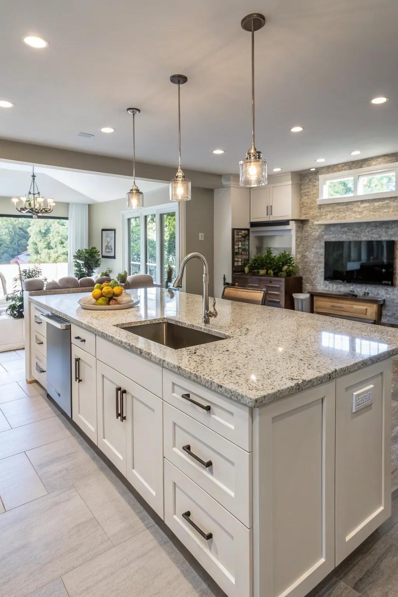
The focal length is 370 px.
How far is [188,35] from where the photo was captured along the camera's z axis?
2160mm

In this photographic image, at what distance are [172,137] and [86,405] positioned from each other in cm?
308

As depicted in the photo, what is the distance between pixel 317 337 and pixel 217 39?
1.85 meters

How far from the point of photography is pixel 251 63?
2.47 metres

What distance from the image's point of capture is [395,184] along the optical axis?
16.2ft

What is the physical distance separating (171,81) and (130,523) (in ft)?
9.34

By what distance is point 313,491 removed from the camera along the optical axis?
1.29 m

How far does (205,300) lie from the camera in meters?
2.14

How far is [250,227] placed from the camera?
6680 mm

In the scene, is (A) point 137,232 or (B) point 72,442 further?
(A) point 137,232

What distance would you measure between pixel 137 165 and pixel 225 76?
2.92 meters

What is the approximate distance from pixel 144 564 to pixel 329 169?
18.7 ft

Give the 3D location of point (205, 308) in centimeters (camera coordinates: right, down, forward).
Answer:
(4, 6, 216)

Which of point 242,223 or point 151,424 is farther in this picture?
point 242,223

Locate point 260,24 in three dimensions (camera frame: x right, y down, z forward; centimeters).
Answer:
(34, -152, 204)

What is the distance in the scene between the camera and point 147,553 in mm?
1600

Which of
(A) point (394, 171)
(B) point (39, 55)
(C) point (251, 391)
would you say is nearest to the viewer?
(C) point (251, 391)

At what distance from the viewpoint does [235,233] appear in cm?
648

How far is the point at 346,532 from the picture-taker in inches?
56.7

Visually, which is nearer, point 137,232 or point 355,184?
point 355,184

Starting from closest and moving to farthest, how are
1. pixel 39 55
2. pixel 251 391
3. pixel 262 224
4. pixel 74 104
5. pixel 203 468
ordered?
pixel 251 391 < pixel 203 468 < pixel 39 55 < pixel 74 104 < pixel 262 224

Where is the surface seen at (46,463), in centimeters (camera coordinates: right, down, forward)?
(-95, 103, 229)

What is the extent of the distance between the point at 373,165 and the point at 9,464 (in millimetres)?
5481
